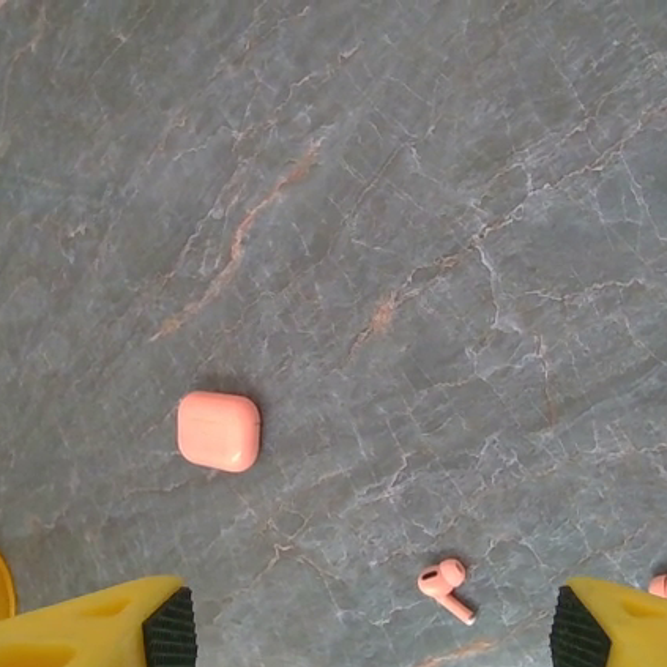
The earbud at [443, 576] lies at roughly two hundred ninety-one millimetres from the camera.
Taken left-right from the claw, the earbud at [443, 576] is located thirty-four millimetres to the right.
